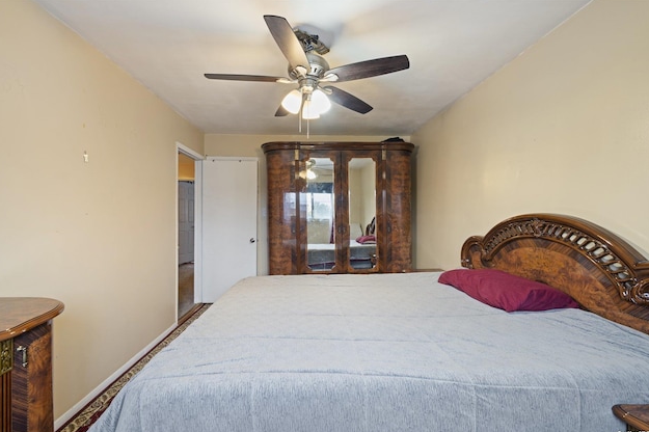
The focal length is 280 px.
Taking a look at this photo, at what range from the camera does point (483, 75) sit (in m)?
2.29

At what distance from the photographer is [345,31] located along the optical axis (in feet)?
5.63

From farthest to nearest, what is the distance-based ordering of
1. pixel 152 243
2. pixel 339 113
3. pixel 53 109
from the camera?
pixel 339 113 > pixel 152 243 > pixel 53 109

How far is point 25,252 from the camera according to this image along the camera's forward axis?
4.69 feet

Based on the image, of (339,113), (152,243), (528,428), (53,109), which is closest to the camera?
(528,428)

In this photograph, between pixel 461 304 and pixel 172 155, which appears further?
pixel 172 155

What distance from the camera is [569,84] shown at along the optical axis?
1.64 m

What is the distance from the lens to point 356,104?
2.05 metres

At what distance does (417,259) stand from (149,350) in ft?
10.5

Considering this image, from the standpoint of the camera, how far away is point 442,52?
197cm

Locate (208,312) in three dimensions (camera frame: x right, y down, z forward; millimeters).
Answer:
(-617, 510, 1497)

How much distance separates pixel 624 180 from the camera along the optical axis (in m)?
1.36

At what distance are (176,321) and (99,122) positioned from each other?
2.22m

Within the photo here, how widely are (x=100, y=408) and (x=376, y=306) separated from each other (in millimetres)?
1938

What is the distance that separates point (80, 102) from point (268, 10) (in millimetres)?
1329

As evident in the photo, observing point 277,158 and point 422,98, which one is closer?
point 422,98

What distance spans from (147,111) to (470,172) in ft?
9.77

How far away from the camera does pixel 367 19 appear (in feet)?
5.30

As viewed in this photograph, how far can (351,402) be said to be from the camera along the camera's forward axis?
0.88 m

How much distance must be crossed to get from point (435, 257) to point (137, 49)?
131 inches

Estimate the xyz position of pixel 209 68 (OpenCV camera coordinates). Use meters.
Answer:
(-0.87, -1.11, 2.13)

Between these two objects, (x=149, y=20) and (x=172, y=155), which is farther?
(x=172, y=155)

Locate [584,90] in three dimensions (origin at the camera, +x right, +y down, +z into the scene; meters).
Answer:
(1.41, -0.68, 1.55)
